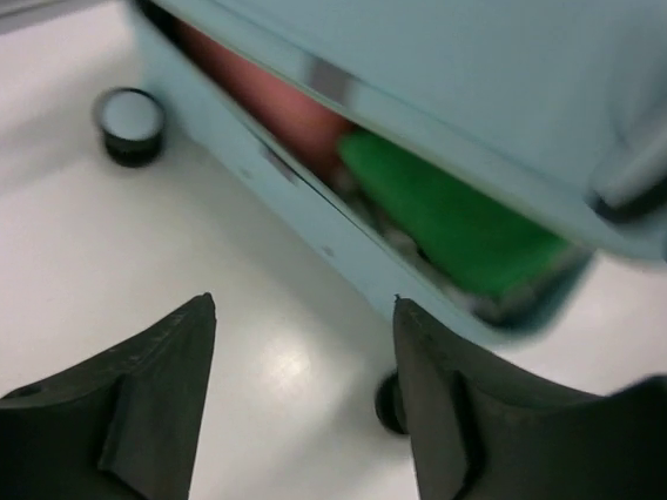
Depth estimate for the surface at (168,471), please. (in m) Number only.
0.100

Find the depth of the surface at (460,235). (in m) Number only.
0.313

Distance from the surface at (137,351) to the surface at (460,235), in m? Number only.
0.255

How much distance separates the camera from the surface at (141,12), in m? Number only.
0.348

If you stretched a string from the surface at (169,437) straight to the surface at (397,181), how long would it be, in m? Number only.
0.242

